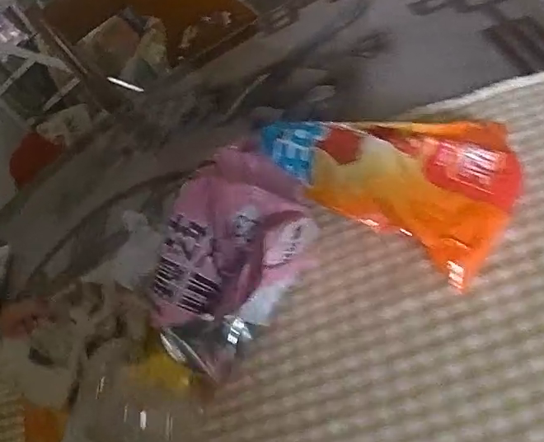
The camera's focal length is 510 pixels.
**Of the point at (330, 262) and the point at (52, 250), which one is farther from the camera?**
point at (52, 250)

**Kindly provide the distance between the point at (127, 253) and the point at (52, 250). Use millimeters. Number only.**
263

**Distance of the point at (127, 253) from camera < 140 mm?**
no

**Give the depth of the point at (224, 31) relative to the camera. Use millimeters. Number only.**
675

**The point at (213, 392) closer than the point at (54, 392)?**
no

**I need to know: is the point at (413, 29) over 570 mm from the camera?**
no

